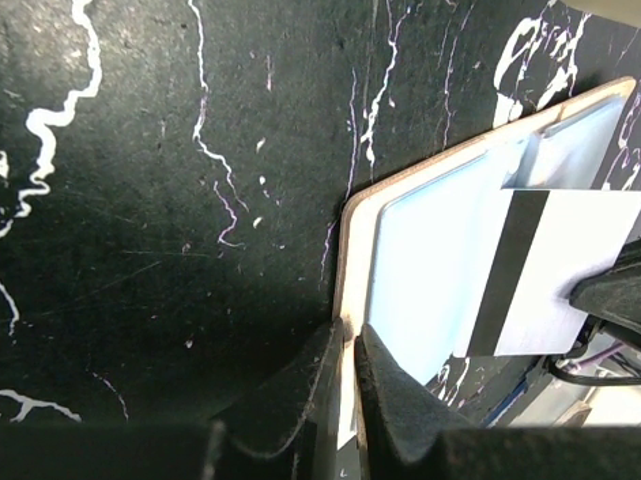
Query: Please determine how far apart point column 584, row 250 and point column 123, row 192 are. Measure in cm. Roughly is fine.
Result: 17 centimetres
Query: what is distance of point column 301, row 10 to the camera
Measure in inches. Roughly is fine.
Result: 4 inches
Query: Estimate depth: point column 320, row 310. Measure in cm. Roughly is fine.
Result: 14 centimetres
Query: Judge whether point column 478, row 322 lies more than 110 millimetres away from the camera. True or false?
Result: true
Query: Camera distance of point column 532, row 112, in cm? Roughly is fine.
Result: 17 centimetres
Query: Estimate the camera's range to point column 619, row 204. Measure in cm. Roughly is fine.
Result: 18 centimetres
